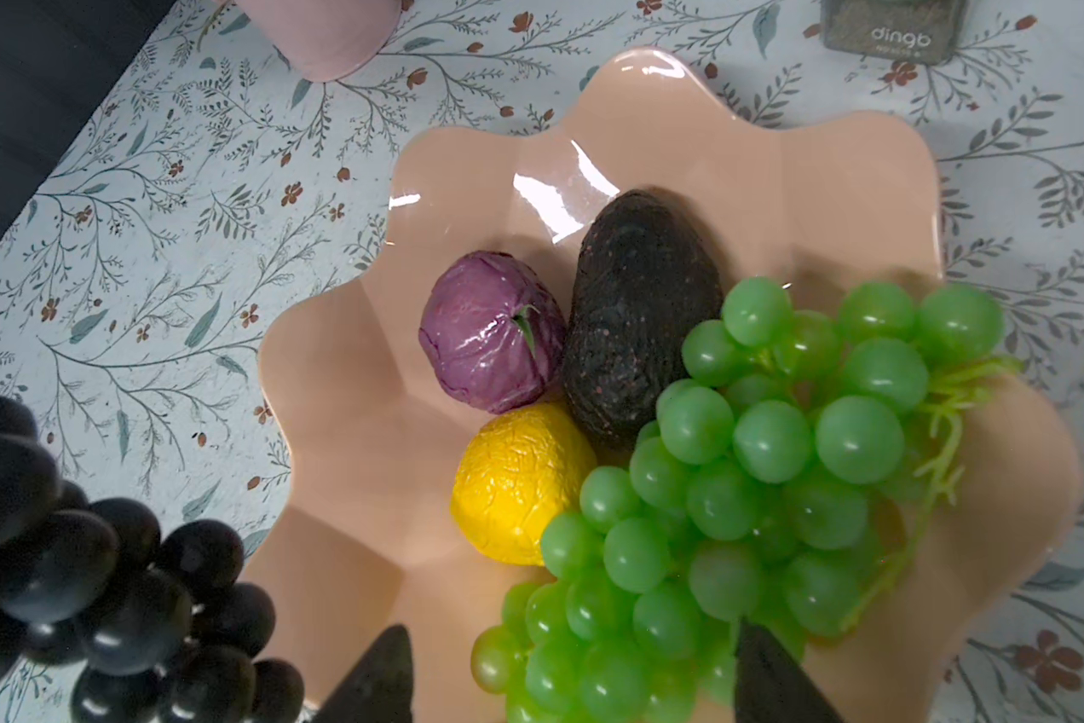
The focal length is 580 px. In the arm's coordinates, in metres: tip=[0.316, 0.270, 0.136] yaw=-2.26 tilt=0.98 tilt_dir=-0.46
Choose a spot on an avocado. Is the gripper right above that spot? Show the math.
Avocado: pixel (648, 278)
Going straight down, the gripper lands at: (648, 653)
Offset right in the picture ≈ 0.007 m
Offset up in the picture ≈ 0.103 m
Picture right, in the arm's axes = (cos(yaw), sin(yaw)) = (cos(-2.26), sin(-2.26)) = (-0.636, -0.772)
Picture up, in the arm's axes = (-sin(yaw), cos(yaw)) = (0.772, -0.636)
Move = offset right × picture right + offset up × picture up = 0.007 × (-0.636, -0.772) + 0.103 × (0.772, -0.636) = (0.075, -0.071) m
New position = tip + move = (0.316, 0.270) + (0.075, -0.071) = (0.391, 0.199) m
Distance to move = √(0.075² + (-0.071)²) = 0.103 m
Lined up (within 0.02 m)? 0.103 ≥ 0.02, so no
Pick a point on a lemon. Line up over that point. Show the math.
Lemon: pixel (529, 456)
Going straight down, the gripper lands at: (648, 653)
Offset right in the picture ≈ -0.037 m
Offset up in the picture ≈ 0.053 m
Picture right, in the arm's axes = (cos(yaw), sin(yaw)) = (cos(-2.26), sin(-2.26)) = (-0.636, -0.772)
Picture up, in the arm's axes = (-sin(yaw), cos(yaw)) = (0.772, -0.636)
Move = offset right × picture right + offset up × picture up = -0.037 × (-0.636, -0.772) + 0.053 × (0.772, -0.636) = (0.064, -0.005) m
New position = tip + move = (0.316, 0.270) + (0.064, -0.005) = (0.380, 0.265) m
Distance to move = √(0.064² + (-0.005)²) = 0.064 m
Already lined up (within 0.02 m)? 0.064 ≥ 0.02, so no
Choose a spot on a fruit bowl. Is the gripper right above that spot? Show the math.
Fruit bowl: pixel (813, 207)
Going straight down, the gripper lands at: (648, 653)
Offset right in the picture ≈ 0.063 m
Offset up in the picture ≈ 0.127 m
Picture right, in the arm's axes = (cos(yaw), sin(yaw)) = (cos(-2.26), sin(-2.26)) = (-0.636, -0.772)
Picture up, in the arm's axes = (-sin(yaw), cos(yaw)) = (0.772, -0.636)
Move = offset right × picture right + offset up × picture up = 0.063 × (-0.636, -0.772) + 0.127 × (0.772, -0.636) = (0.058, -0.129) m
New position = tip + move = (0.316, 0.270) + (0.058, -0.129) = (0.374, 0.141) m
Distance to move = √(0.058² + (-0.129)²) = 0.141 m
Lined up (within 0.02 m)? 0.141 ≥ 0.02, so no
